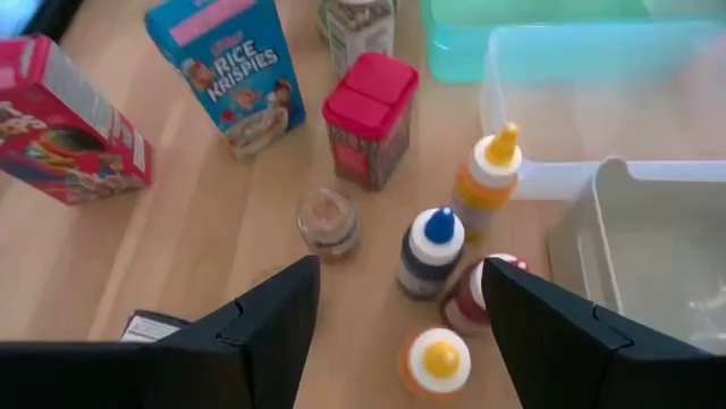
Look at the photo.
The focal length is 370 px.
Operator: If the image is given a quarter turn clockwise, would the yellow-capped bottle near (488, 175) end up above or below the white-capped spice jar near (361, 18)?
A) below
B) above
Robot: A
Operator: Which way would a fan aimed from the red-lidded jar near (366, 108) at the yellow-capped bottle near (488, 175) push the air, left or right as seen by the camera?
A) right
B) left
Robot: A
